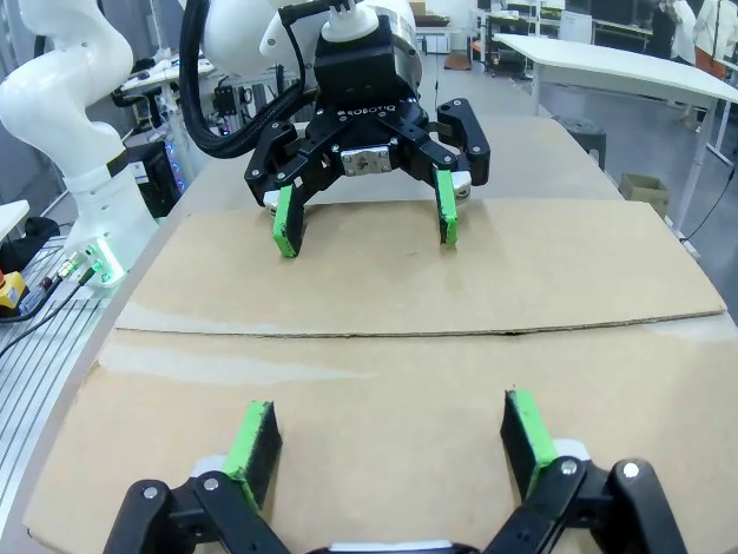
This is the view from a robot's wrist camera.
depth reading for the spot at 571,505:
84 mm
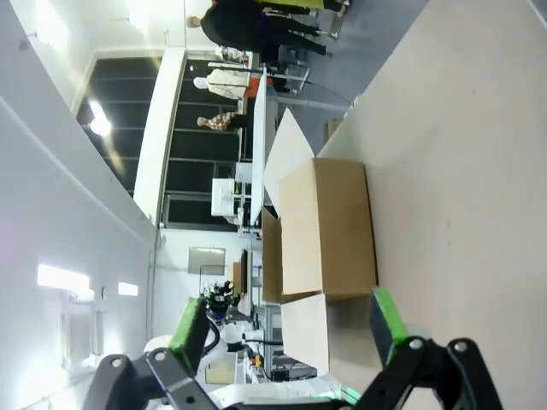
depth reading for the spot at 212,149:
6307 mm
